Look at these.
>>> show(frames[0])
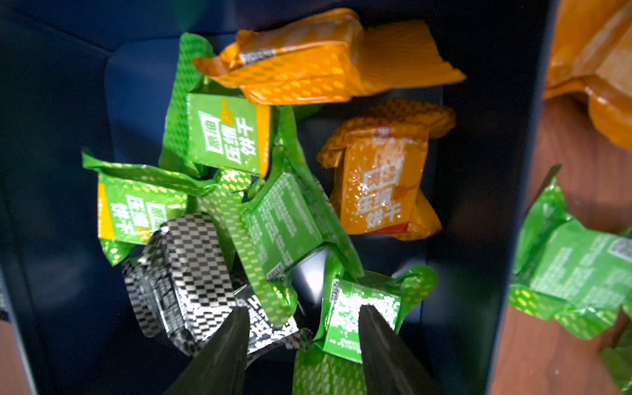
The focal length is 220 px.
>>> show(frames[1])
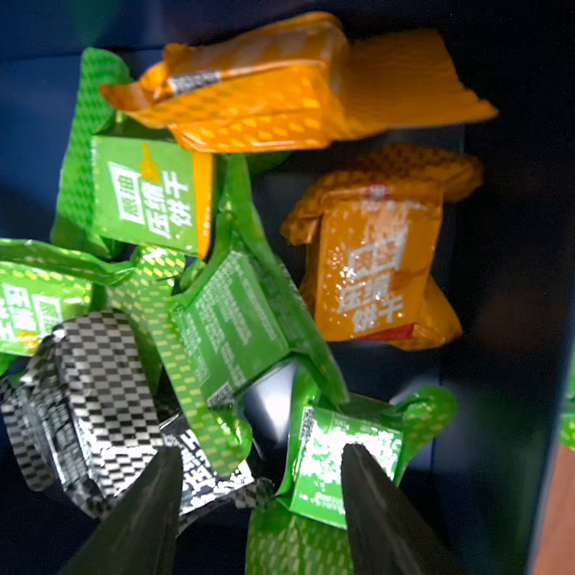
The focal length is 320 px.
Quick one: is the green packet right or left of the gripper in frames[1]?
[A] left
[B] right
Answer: [A]
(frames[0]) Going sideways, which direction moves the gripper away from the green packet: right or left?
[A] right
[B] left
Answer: [A]
